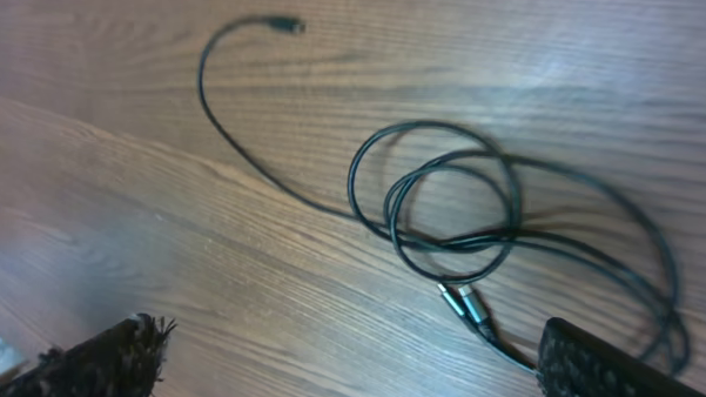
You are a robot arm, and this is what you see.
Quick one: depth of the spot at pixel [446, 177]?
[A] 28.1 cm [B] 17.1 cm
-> [A]
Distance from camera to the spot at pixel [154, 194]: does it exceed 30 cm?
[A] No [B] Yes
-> [B]
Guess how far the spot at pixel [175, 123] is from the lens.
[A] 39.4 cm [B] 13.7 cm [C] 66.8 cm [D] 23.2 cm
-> [A]
